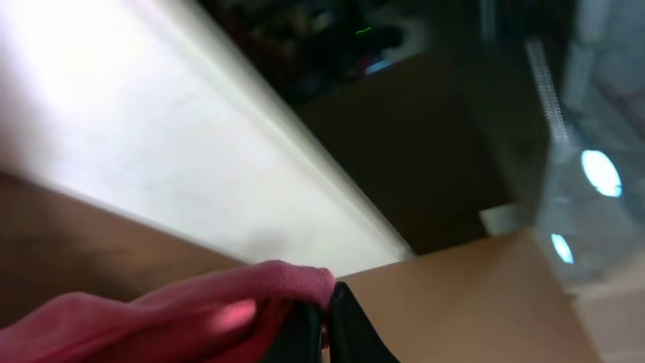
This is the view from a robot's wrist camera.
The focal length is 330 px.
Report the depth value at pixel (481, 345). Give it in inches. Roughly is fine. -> 36 in
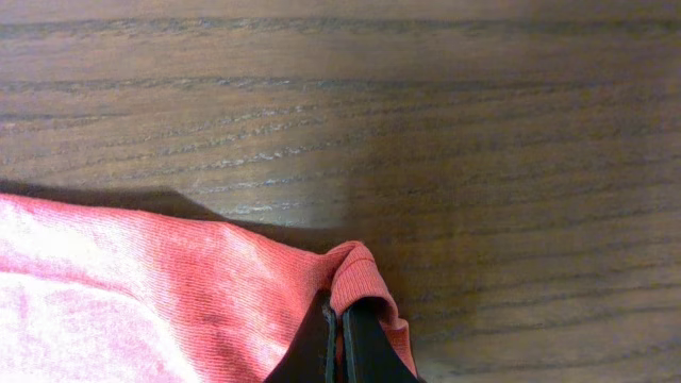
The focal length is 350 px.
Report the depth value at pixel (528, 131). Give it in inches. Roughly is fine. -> 3 in
